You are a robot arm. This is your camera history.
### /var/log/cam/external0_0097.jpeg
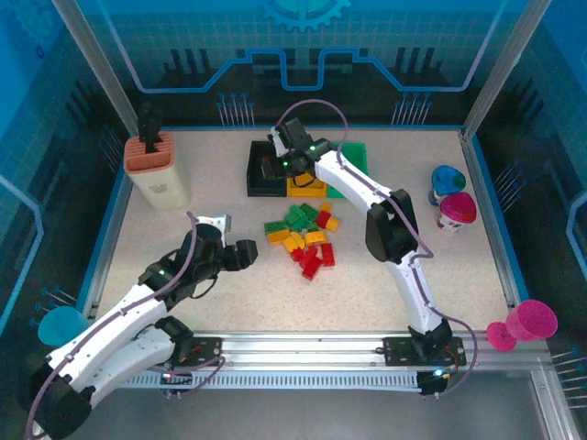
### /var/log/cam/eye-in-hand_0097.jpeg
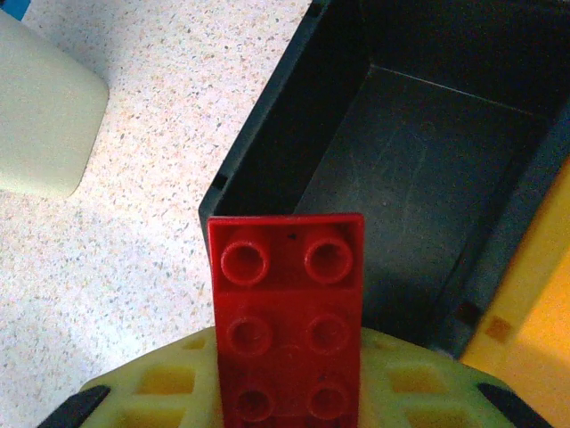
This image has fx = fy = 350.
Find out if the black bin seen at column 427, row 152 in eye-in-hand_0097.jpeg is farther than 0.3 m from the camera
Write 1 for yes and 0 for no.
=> 0
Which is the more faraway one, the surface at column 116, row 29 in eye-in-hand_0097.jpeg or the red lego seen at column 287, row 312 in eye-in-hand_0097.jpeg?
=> the surface at column 116, row 29 in eye-in-hand_0097.jpeg
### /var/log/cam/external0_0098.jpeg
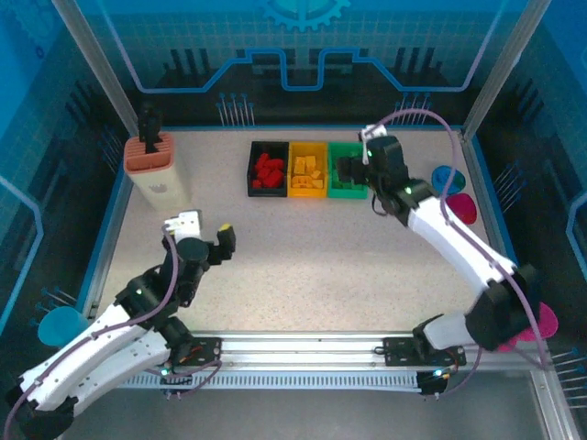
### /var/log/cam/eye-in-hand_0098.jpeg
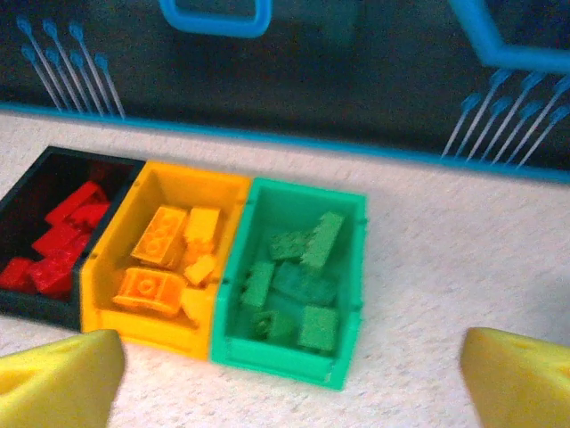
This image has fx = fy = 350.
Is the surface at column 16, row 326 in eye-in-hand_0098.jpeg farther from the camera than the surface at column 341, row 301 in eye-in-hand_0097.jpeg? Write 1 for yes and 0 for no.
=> 1
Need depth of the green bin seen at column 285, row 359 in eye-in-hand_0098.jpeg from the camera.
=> 0.301 m
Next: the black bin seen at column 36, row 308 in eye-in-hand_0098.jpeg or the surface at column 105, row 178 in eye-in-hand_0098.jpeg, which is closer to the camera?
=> the black bin seen at column 36, row 308 in eye-in-hand_0098.jpeg
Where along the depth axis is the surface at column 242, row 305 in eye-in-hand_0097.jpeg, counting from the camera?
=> 0.072 m
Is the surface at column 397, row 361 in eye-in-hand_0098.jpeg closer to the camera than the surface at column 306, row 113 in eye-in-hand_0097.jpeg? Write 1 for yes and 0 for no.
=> 0
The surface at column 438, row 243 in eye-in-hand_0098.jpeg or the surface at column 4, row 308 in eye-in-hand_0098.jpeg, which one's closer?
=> the surface at column 4, row 308 in eye-in-hand_0098.jpeg
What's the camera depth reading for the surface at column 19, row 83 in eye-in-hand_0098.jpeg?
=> 0.537 m
